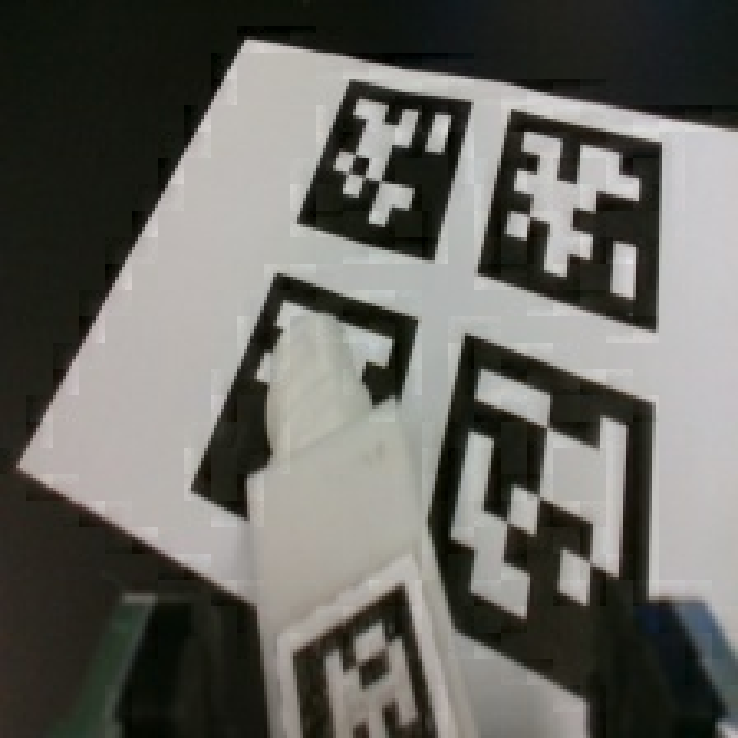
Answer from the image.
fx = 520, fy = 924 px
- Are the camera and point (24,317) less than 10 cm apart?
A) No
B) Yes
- A) No
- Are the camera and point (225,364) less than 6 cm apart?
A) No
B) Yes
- A) No
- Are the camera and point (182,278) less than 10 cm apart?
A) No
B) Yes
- A) No
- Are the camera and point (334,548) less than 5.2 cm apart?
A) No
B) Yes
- A) No
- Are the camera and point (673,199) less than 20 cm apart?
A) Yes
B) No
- A) Yes
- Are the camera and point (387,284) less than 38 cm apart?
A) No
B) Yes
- B) Yes
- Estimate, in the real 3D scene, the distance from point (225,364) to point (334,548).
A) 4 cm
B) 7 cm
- B) 7 cm
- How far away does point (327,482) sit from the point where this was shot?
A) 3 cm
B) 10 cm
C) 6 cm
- B) 10 cm
